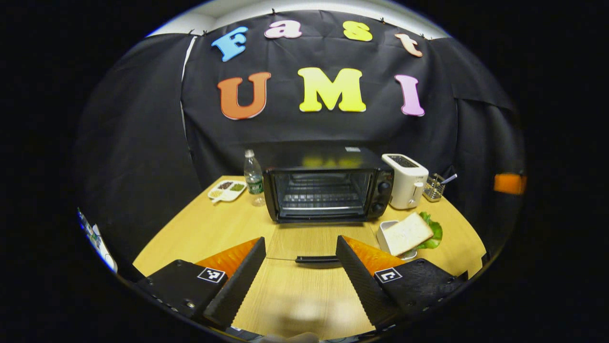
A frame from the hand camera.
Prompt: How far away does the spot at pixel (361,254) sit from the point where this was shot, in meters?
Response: 0.100

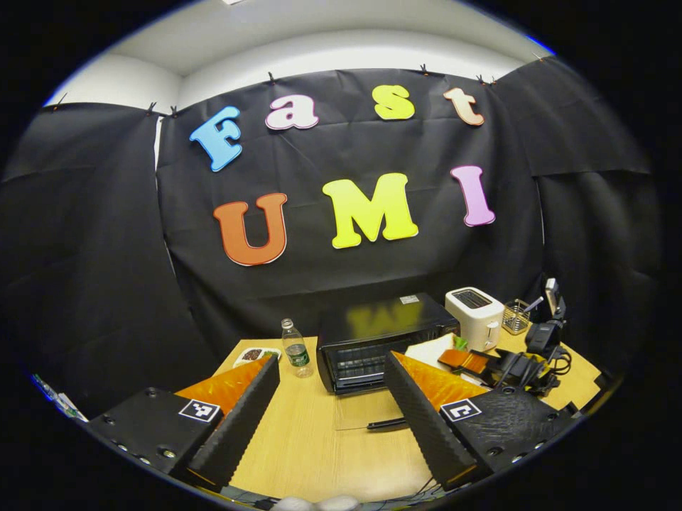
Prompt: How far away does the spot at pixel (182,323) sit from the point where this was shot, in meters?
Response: 0.729

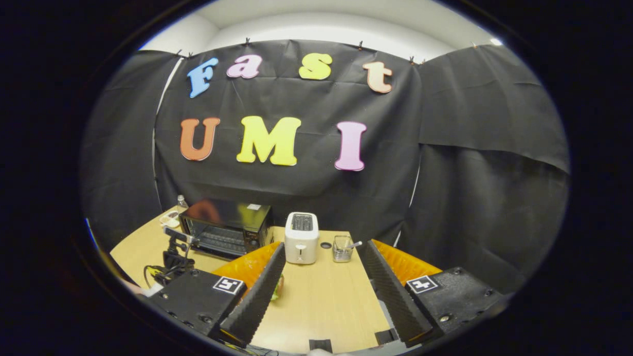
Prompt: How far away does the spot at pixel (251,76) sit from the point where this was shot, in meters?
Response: 0.815

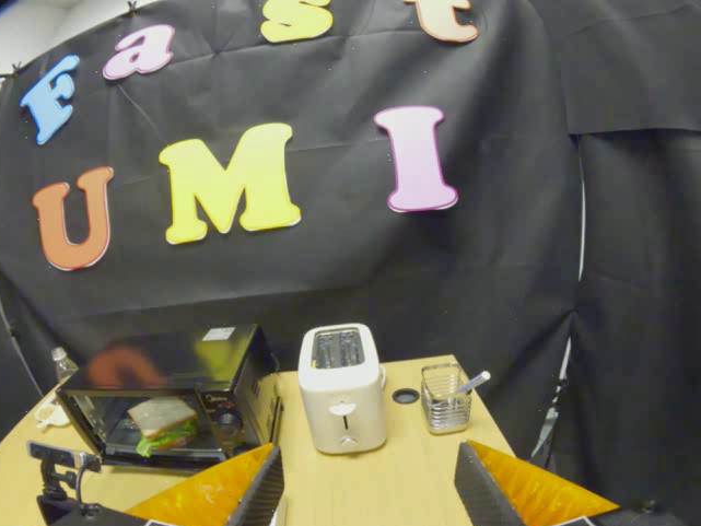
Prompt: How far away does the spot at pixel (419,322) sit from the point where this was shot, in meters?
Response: 0.857

